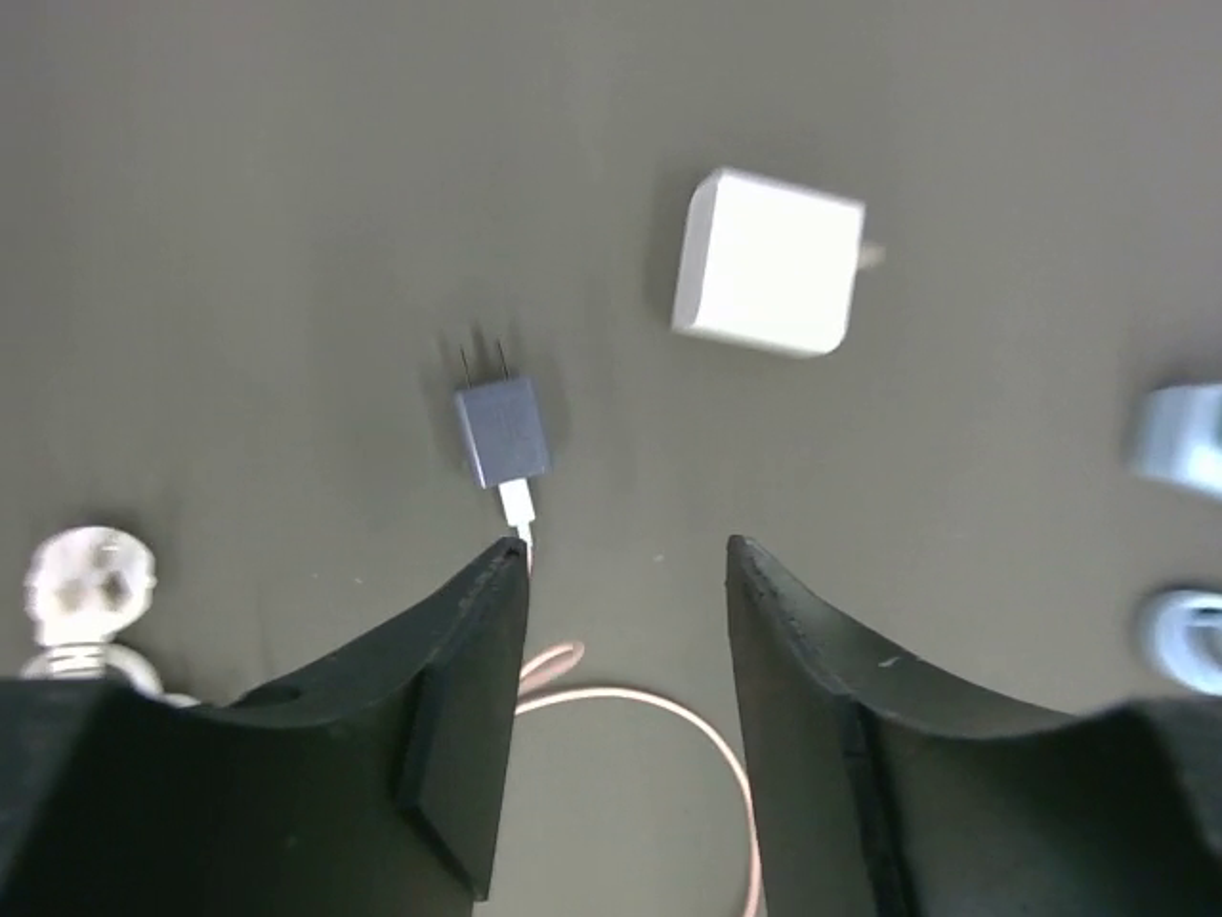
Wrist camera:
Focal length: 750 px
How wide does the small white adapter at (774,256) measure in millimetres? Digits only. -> 62
